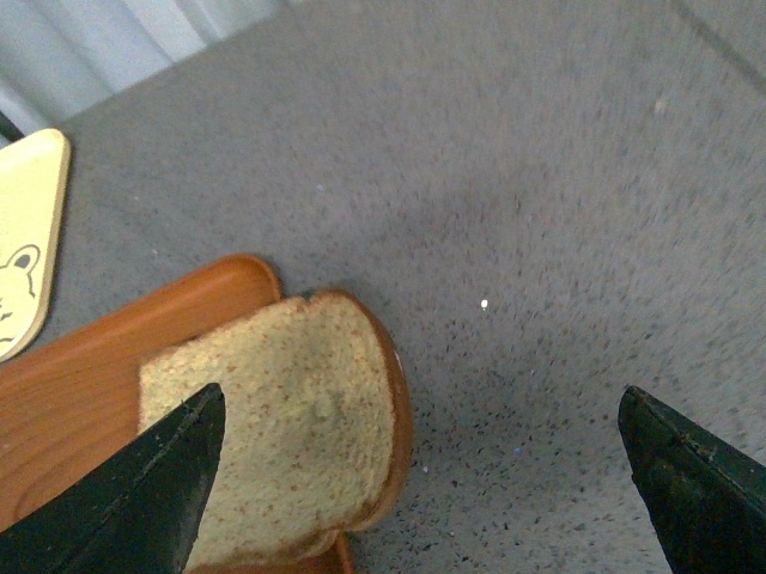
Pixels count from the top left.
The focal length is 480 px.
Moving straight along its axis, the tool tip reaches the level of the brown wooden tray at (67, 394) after 14.3 cm.
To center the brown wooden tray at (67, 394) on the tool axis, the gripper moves 20.2 cm left and 12.9 cm down.
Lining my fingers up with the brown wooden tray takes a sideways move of 20.2 cm left.
